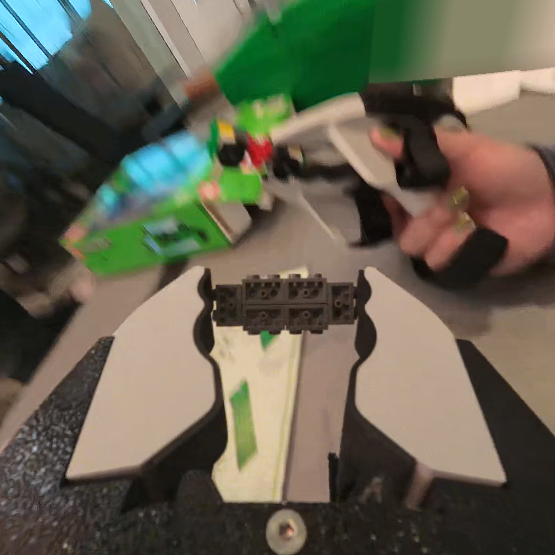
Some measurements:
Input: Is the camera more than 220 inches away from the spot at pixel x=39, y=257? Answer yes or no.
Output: no
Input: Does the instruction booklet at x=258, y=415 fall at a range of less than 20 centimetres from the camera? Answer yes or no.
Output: no
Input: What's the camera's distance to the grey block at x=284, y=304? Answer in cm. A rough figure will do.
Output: 13 centimetres
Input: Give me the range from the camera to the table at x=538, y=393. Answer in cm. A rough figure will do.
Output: 19 centimetres
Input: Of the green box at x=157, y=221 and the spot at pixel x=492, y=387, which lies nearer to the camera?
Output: the spot at pixel x=492, y=387
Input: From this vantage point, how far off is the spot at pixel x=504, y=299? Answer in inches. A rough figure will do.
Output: 9 inches
